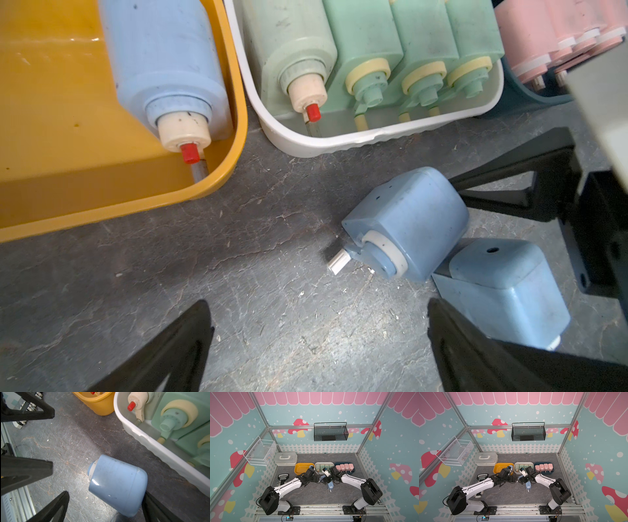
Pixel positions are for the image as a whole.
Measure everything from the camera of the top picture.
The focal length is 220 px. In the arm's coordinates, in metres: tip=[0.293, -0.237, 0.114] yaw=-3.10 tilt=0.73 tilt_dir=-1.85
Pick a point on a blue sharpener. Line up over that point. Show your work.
Blue sharpener: pixel (408, 224)
Spot straight below the gripper: (285, 277)
Error right in the image ~ 0.070 m
Error up in the image ~ 0.039 m
Image right, in the arm's axes = (cos(yaw), sin(yaw)) = (cos(-3.10), sin(-3.10)) = (-0.999, -0.042)
Image up, in the arm's axes = (-sin(yaw), cos(yaw)) = (0.042, -0.999)
Move = error right * image right + error up * image up = 0.070 * (-0.999, -0.042) + 0.039 * (0.042, -0.999) = (-0.068, -0.042) m
New position = tip + move = (0.293, -0.237) + (-0.068, -0.042) = (0.225, -0.279) m
Length of the move = sqrt((-0.068)**2 + (-0.042)**2) = 0.080 m
Lined up to begin with (within 0.02 m)? 0.080 >= 0.02, so no
